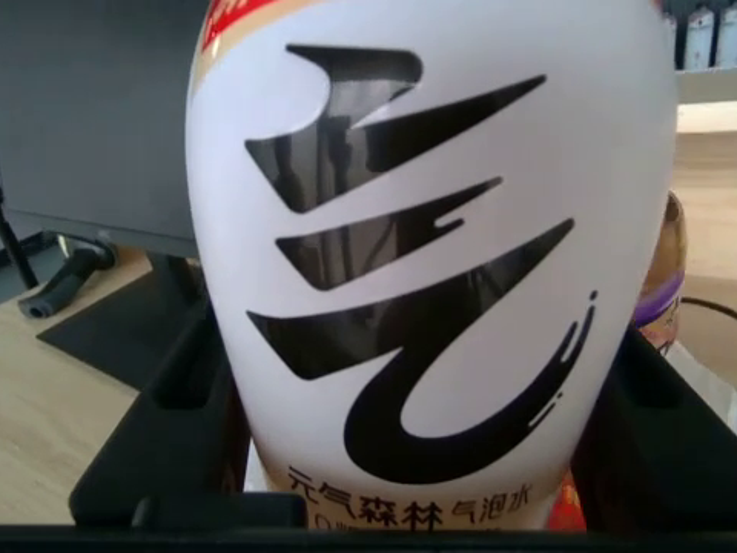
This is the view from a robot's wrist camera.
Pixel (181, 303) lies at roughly 54 cm from the camera.
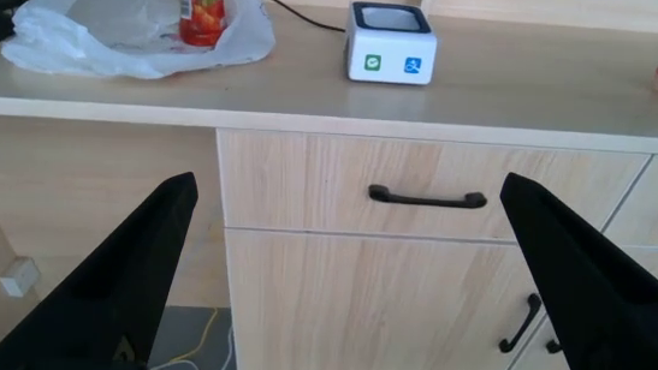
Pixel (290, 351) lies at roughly 62 cm from the camera.
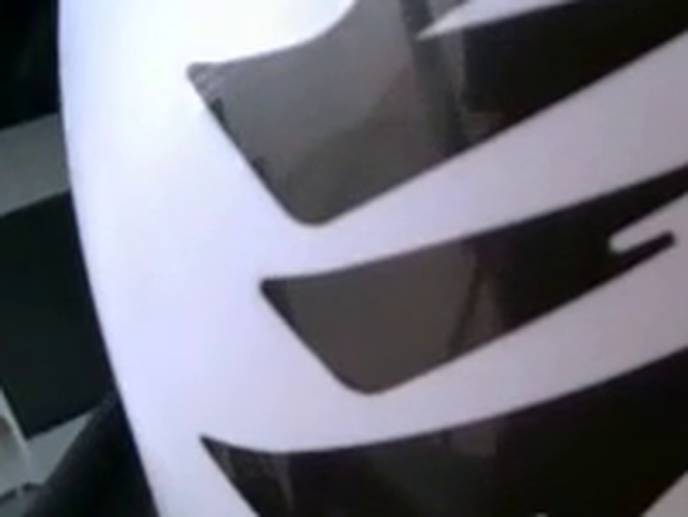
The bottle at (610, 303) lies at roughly 6 cm from the camera.
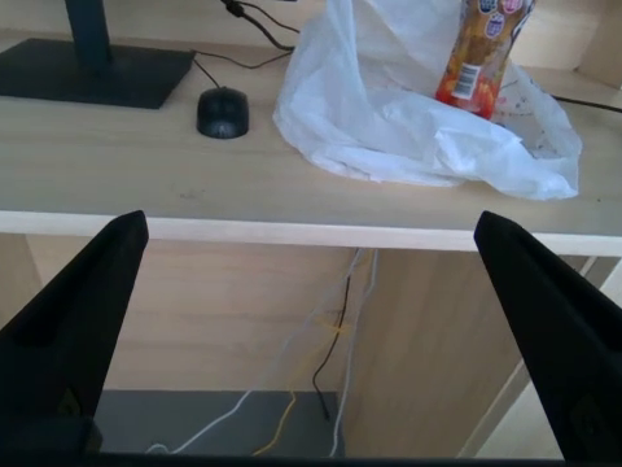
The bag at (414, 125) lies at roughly 33 cm from the camera.
